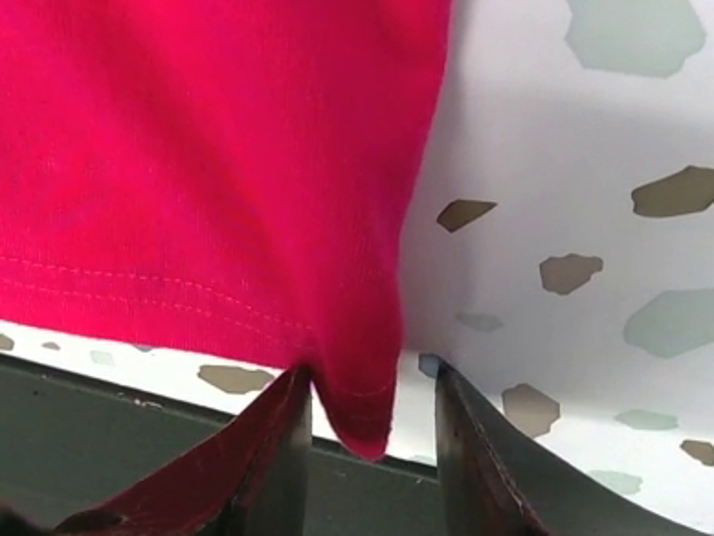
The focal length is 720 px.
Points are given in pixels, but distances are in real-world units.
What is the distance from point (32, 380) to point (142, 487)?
0.115 metres

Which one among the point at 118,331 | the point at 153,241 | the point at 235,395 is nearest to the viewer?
the point at 153,241

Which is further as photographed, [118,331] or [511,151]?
[118,331]

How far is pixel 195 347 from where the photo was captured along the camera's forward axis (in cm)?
15.0

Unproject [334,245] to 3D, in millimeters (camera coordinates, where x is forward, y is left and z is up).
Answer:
(114, 3, 3)

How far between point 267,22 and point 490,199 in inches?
1.69

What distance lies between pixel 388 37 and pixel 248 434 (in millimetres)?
59

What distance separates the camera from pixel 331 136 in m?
0.101

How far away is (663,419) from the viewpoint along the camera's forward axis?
139 mm

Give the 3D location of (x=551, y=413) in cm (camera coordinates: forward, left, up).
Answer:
(14.7, -4.0, -3.0)

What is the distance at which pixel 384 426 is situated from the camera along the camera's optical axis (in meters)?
0.152

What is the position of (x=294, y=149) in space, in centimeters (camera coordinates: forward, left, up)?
(10.4, 0.9, 1.7)

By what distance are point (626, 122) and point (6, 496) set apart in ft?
0.759

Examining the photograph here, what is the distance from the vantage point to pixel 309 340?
0.139 m

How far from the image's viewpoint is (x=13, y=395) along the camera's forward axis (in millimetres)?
194

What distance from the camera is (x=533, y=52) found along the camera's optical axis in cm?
9.4

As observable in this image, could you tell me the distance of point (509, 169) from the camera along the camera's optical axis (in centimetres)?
10.8

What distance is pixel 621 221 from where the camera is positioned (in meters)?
0.109

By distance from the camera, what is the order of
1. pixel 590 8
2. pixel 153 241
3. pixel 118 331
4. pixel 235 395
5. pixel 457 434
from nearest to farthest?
pixel 590 8 → pixel 457 434 → pixel 153 241 → pixel 118 331 → pixel 235 395

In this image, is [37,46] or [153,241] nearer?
[37,46]

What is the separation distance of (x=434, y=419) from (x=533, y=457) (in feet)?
0.211

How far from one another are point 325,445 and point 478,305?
6.6 centimetres

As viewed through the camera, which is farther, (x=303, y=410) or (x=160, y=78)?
(x=303, y=410)
